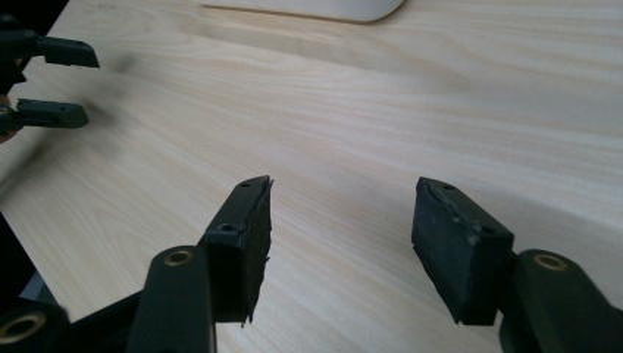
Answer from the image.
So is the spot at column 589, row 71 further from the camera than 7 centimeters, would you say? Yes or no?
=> yes
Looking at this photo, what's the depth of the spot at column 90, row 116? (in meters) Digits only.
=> 0.324
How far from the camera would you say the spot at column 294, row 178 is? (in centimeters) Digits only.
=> 18.2
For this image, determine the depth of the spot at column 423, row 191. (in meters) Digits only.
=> 0.093
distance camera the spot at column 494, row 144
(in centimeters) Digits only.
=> 13.9
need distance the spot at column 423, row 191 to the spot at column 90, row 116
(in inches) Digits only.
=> 13.9
